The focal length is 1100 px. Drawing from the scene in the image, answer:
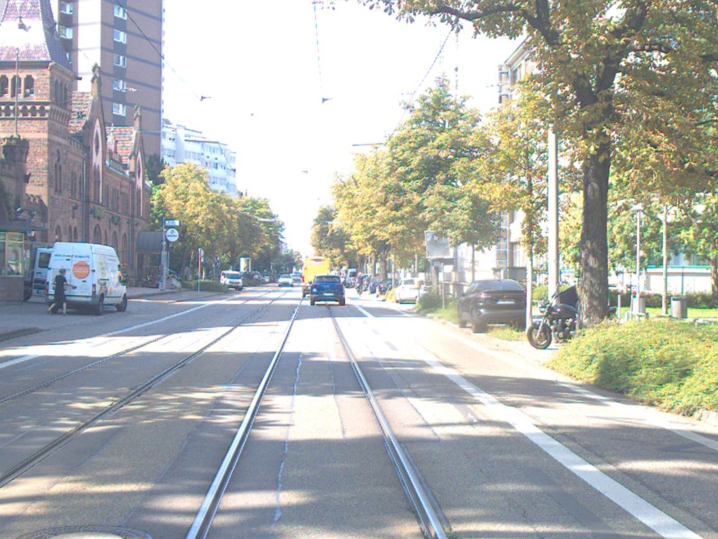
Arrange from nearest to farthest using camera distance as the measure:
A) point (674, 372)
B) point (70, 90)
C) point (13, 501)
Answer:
point (13, 501) → point (674, 372) → point (70, 90)

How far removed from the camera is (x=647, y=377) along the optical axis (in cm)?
1580

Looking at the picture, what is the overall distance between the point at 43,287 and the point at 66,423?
37.9m

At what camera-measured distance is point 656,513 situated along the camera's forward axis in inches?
277

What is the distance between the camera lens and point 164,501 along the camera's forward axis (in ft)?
23.8

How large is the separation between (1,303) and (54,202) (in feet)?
58.1

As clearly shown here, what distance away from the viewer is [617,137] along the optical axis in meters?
20.8

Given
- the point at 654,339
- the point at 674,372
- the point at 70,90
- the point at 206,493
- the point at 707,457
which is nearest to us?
the point at 206,493

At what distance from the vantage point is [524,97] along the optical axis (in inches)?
1029

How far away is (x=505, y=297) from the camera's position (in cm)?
3294

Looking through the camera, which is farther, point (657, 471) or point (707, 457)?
point (707, 457)

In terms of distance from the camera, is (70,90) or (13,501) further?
(70,90)

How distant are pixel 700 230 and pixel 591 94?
2829 centimetres

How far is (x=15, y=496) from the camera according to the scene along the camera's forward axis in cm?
735

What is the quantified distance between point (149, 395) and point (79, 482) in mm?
5628

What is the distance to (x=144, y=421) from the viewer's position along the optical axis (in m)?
10.9

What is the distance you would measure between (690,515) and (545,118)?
725 inches

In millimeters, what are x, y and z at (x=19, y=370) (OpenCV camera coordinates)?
(-5233, 1489, 16819)

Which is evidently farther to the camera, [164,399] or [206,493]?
[164,399]

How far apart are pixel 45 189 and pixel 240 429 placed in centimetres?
5095

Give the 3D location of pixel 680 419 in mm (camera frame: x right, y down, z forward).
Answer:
(3670, 1621, 12578)

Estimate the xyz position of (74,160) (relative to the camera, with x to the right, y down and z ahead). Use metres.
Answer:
(-16.93, -6.16, 64.93)

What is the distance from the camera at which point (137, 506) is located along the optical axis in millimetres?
6969
